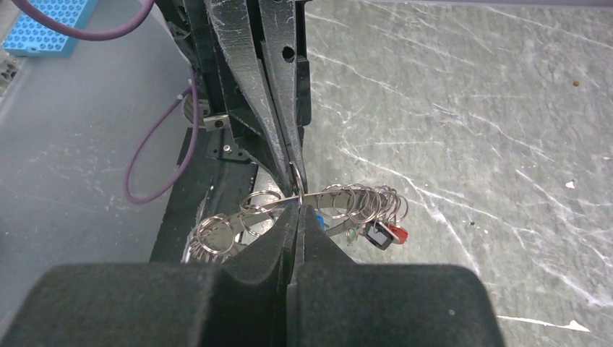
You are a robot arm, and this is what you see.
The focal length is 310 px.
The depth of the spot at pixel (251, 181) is 18.2 in.
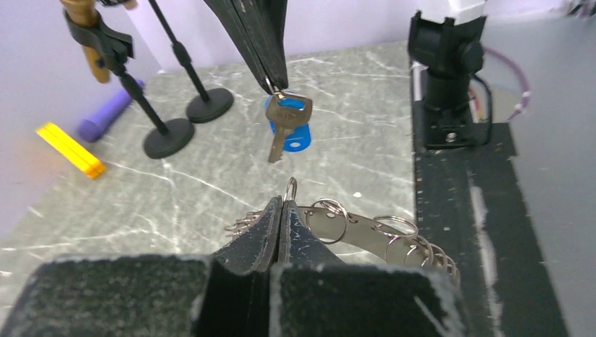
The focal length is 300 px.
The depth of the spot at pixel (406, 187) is 15.9 in.
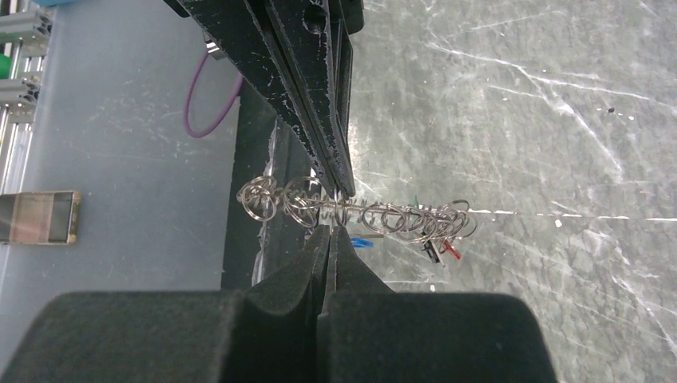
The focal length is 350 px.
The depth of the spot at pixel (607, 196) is 13.4 in.
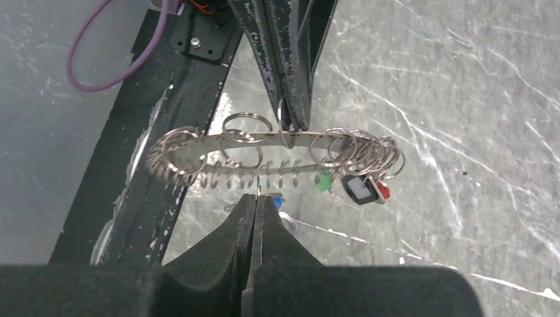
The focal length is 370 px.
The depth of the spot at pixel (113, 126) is 17.3 in.
